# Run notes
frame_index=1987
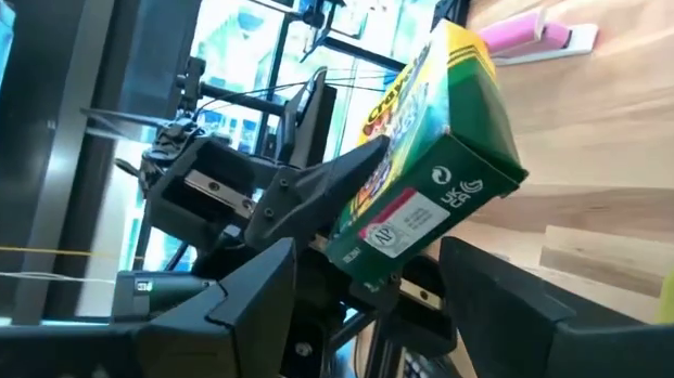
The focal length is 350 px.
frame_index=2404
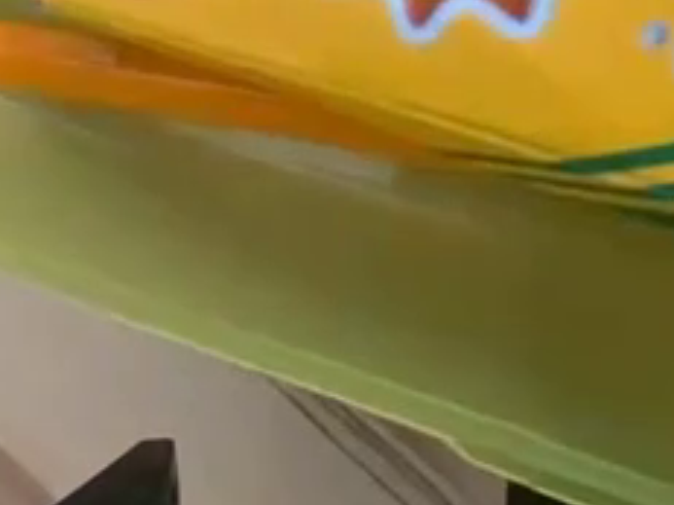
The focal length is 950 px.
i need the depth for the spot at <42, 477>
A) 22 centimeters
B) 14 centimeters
B
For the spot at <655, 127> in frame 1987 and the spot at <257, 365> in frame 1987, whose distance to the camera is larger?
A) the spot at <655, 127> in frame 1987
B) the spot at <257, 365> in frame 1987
A
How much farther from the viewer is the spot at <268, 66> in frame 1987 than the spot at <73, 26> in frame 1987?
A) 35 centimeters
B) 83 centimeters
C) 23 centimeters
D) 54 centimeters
B
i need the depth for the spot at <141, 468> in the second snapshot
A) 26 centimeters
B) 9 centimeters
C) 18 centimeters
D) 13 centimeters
B
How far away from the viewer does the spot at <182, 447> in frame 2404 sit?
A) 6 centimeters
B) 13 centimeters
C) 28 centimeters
B
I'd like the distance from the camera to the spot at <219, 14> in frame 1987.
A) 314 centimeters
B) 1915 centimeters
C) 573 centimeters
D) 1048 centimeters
A
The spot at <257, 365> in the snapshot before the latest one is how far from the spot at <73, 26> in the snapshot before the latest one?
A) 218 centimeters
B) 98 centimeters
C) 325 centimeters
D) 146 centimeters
C
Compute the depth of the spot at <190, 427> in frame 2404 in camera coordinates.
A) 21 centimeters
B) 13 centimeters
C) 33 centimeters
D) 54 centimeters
B
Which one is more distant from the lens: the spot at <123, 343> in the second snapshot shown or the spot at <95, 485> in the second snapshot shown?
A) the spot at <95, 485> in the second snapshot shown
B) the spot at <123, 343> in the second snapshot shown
B
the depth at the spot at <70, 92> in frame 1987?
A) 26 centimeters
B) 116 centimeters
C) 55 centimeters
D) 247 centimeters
D
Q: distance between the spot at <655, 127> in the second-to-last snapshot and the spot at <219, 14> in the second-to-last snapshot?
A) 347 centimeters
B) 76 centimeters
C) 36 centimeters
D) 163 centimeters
A
